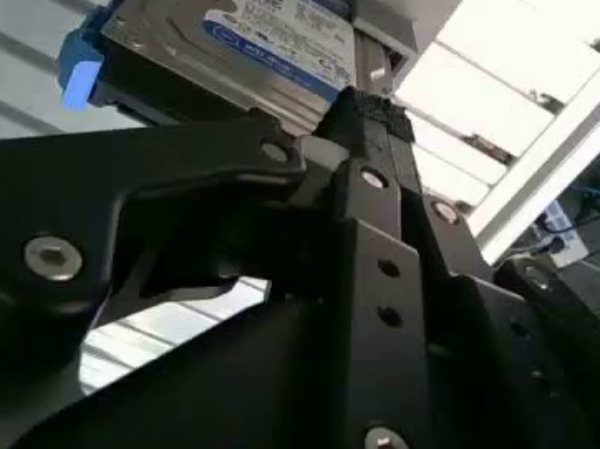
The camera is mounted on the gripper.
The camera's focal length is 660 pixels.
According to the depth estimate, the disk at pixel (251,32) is 8.7in from the camera.
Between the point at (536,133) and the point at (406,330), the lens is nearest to the point at (406,330).
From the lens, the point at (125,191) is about 3.5in away.
